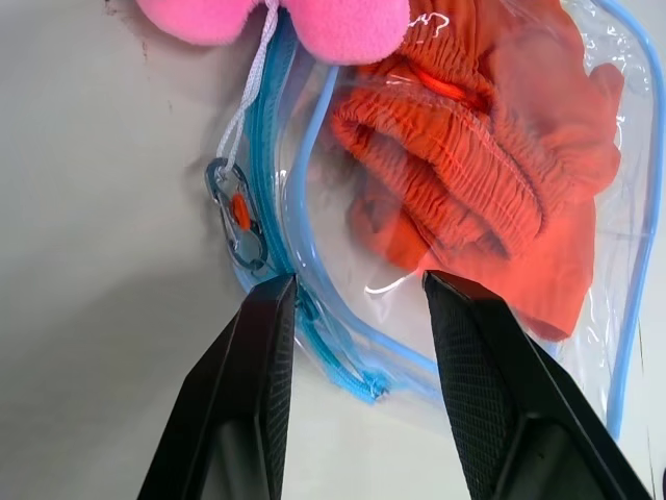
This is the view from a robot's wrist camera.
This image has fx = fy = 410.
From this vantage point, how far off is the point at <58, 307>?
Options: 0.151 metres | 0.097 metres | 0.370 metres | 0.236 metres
0.097 metres
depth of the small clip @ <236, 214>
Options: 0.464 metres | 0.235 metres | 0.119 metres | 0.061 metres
0.119 metres
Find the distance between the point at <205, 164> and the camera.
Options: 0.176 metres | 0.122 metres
0.122 metres
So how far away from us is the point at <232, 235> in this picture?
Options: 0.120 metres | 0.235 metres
0.120 metres
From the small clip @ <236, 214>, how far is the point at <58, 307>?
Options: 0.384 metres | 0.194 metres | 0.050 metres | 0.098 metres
0.050 metres
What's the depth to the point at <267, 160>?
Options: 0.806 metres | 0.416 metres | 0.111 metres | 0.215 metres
0.111 metres
